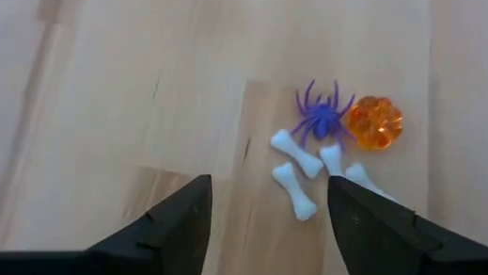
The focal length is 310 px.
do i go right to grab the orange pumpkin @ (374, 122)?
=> Yes
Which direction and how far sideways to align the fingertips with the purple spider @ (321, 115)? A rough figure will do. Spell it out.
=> Twenty-five millimetres to the right
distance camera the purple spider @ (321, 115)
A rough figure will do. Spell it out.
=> One hundred thirty-eight millimetres
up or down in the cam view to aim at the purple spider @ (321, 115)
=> Up
